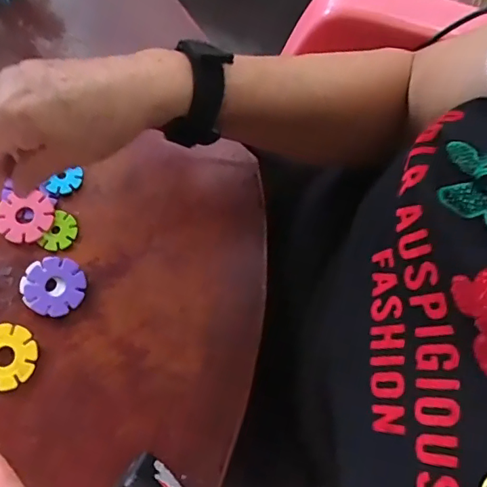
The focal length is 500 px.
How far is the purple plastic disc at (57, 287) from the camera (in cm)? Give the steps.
Edge pixels: (19, 287), (87, 287)
Real size ~ 4.9 cm
Apparent size = 87 - 19 = 68 px
Distance = focal length * real size / apparent size = 500 * 4.9 / 68 = 36.0 cm
